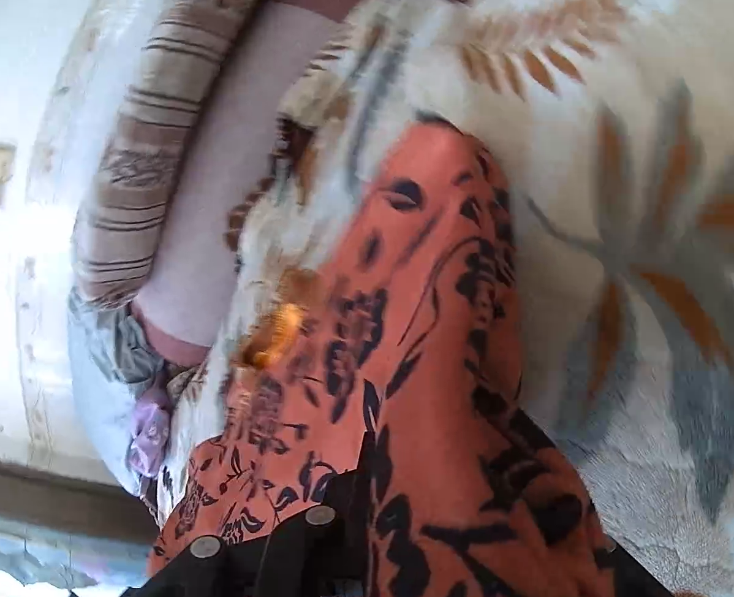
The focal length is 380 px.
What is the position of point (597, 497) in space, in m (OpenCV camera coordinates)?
(0.077, 0.066, 0.097)

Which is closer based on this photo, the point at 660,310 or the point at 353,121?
the point at 660,310

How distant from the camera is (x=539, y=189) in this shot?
162 millimetres

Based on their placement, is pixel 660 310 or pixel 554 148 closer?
pixel 660 310

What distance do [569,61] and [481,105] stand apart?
6.6 cm

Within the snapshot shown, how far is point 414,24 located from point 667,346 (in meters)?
0.423

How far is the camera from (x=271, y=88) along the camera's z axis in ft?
1.672

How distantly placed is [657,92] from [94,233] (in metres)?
0.665

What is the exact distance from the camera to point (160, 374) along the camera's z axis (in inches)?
29.42

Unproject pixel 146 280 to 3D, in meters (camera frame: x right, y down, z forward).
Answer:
(-0.417, -0.045, 0.625)

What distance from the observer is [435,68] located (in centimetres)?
24.5

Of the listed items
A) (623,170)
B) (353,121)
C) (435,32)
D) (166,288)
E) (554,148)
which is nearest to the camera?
(623,170)

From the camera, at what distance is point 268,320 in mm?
375

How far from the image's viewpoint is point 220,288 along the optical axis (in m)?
0.639

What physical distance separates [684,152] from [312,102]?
469 mm

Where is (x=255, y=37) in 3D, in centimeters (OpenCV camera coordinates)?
(-18.7, -42.5, 48.5)

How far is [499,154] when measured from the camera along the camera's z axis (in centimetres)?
19.2

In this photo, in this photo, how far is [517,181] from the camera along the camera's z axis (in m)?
0.175

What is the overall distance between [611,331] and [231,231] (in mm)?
566

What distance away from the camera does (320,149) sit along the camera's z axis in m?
0.465

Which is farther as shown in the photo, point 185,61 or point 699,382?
point 185,61

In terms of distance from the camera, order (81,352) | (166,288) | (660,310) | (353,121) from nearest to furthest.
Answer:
1. (660,310)
2. (353,121)
3. (166,288)
4. (81,352)

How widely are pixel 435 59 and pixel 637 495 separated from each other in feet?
0.978
